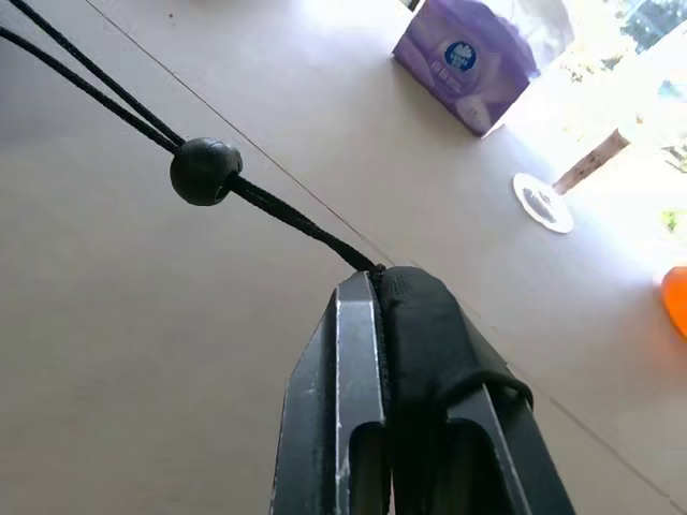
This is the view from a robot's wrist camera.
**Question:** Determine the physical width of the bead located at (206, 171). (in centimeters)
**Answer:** 1.4 cm.

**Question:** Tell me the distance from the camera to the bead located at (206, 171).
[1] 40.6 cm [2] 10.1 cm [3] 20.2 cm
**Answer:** [2]

